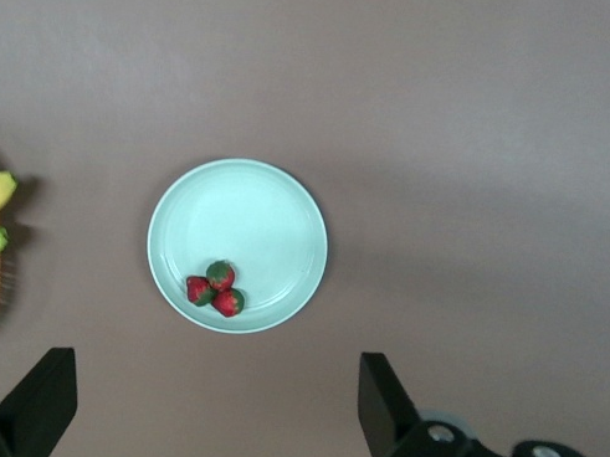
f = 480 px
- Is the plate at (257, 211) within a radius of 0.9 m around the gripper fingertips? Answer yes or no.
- yes
